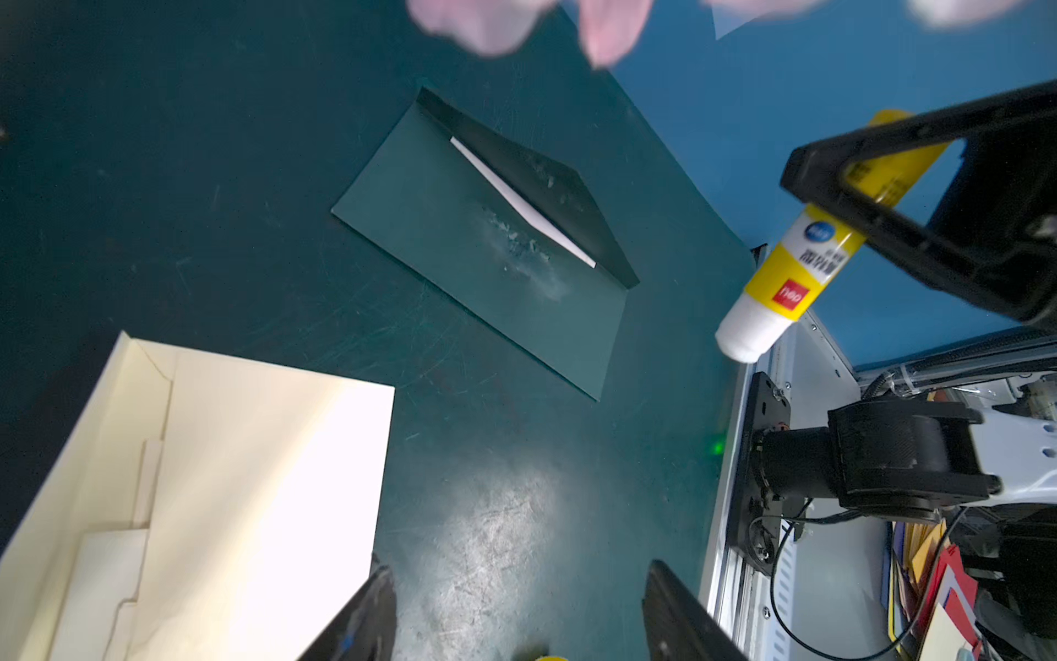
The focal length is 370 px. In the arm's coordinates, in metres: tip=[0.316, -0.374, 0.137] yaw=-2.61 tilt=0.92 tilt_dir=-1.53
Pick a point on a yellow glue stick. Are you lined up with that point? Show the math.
Yellow glue stick: pixel (820, 244)
Going straight down, the gripper lands at: (400, 522)
Offset right in the picture ≈ 0.116 m
Offset up in the picture ≈ 0.104 m
Picture right, in the arm's axes = (cos(yaw), sin(yaw)) = (cos(-2.61), sin(-2.61)) = (-0.862, -0.507)
Picture up, in the arm's axes = (-sin(yaw), cos(yaw)) = (0.507, -0.862)
Move = offset right * picture right + offset up * picture up = 0.116 * (-0.862, -0.507) + 0.104 * (0.507, -0.862) = (-0.047, -0.148) m
Goal = tip + move = (0.316, -0.374) + (-0.047, -0.148) = (0.269, -0.522) m
Length of the move = sqrt((-0.047)^2 + (-0.148)^2) = 0.155 m
Lined up (within 0.02 m)? 0.155 >= 0.02, so no
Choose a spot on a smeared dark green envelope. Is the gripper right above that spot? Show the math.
Smeared dark green envelope: pixel (420, 202)
Going straight down, the gripper lands at: (400, 522)
Offset right in the picture ≈ -0.006 m (measured parallel to the ground, though from here the point appears right of the landing spot)
Offset up in the picture ≈ 0.183 m
Picture right, in the arm's axes = (cos(yaw), sin(yaw)) = (cos(-2.61), sin(-2.61)) = (-0.862, -0.507)
Picture up, in the arm's axes = (-sin(yaw), cos(yaw)) = (0.507, -0.862)
Move = offset right * picture right + offset up * picture up = -0.006 * (-0.862, -0.507) + 0.183 * (0.507, -0.862) = (0.098, -0.155) m
Goal = tip + move = (0.316, -0.374) + (0.098, -0.155) = (0.414, -0.529) m
Length of the move = sqrt(0.098^2 + (-0.155)^2) = 0.183 m
Lined up (within 0.02 m)? 0.183 >= 0.02, so no
